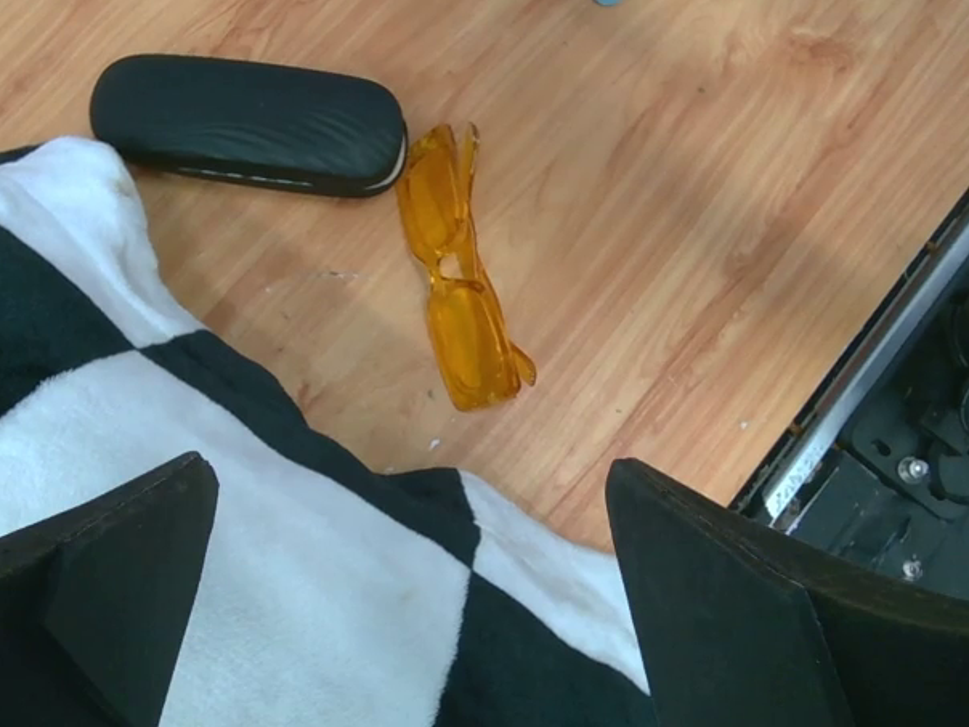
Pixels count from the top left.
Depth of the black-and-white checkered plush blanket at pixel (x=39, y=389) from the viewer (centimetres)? About 21.0 cm.
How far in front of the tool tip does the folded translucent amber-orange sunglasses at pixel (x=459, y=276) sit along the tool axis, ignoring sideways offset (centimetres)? Close to 18.7 cm.
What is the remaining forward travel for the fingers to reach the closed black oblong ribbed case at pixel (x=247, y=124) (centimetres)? About 23.7 cm, forward only.
